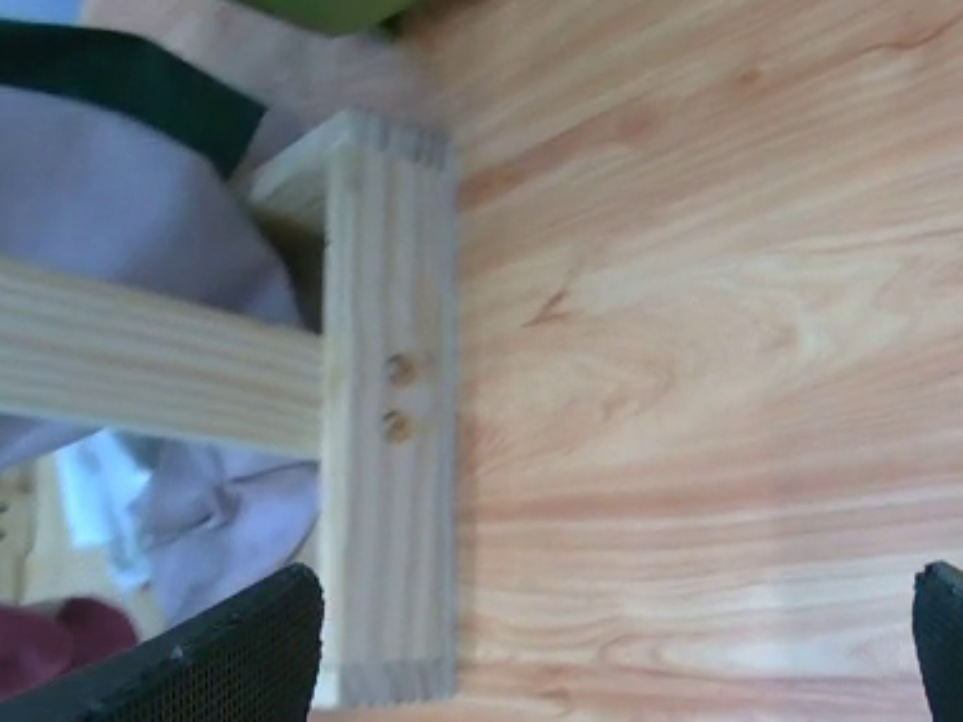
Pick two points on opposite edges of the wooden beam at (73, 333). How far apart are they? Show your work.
True span: about 4.5 cm
Edges: (59, 418), (82, 280)
Apparent span = sqrt((82 - 59)^2 + (418 - 280)^2) = 140 px
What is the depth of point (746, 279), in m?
0.307
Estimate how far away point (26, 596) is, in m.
0.754
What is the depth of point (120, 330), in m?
0.324
